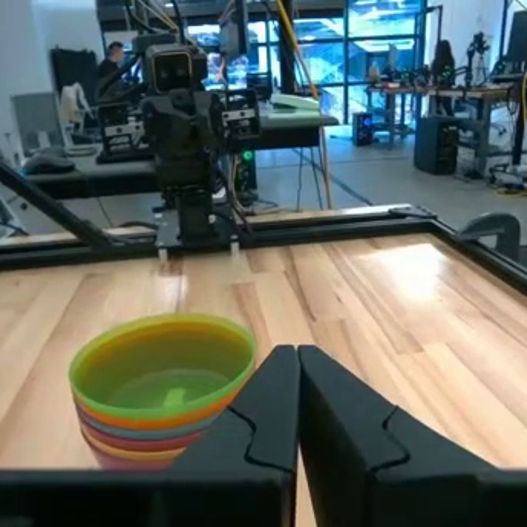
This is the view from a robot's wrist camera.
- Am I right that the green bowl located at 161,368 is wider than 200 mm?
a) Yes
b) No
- b
